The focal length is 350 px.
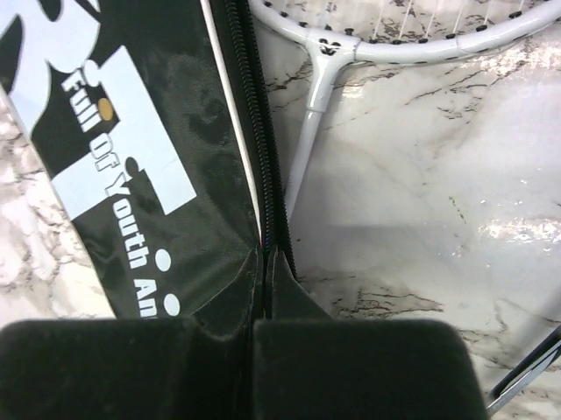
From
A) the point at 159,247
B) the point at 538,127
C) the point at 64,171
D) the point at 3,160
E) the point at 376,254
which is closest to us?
the point at 538,127

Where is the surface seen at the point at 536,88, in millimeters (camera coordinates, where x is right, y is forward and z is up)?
(91, 122, 44)

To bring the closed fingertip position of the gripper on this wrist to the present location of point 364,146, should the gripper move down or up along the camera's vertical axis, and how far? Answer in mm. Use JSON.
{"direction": "up", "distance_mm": 48}

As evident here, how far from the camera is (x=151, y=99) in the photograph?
16.7 cm

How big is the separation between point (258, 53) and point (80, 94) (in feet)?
0.36

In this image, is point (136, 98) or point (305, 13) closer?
point (305, 13)

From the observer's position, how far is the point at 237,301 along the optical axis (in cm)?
8.9

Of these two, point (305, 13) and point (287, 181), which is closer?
point (305, 13)

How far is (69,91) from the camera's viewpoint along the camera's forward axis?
0.19m

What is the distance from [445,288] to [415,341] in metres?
0.14

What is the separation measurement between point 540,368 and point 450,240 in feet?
0.21

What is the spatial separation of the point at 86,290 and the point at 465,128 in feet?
0.91

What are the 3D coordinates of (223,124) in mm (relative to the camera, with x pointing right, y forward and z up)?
(-26, 150, 38)

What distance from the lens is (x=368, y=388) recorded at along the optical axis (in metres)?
0.03

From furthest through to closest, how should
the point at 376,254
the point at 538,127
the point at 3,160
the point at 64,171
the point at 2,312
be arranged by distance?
the point at 2,312
the point at 3,160
the point at 64,171
the point at 376,254
the point at 538,127

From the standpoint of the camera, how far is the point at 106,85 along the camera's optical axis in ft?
0.58

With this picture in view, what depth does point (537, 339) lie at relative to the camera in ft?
0.48

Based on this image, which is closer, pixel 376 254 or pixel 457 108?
pixel 457 108

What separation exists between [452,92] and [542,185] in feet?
0.16

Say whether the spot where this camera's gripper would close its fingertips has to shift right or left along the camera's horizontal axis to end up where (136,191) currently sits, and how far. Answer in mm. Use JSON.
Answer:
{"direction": "left", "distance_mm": 73}

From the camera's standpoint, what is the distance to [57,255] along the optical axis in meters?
0.27

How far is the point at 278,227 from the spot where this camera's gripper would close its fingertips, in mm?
14

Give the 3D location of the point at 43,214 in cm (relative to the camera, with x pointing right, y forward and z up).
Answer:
(-18.3, 26.0, -0.2)

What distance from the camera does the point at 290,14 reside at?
0.14 metres

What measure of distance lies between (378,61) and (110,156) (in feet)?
0.48

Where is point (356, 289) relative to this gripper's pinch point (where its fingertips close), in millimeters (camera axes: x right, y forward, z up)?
(43, 24, -19)

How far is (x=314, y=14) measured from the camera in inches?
5.61
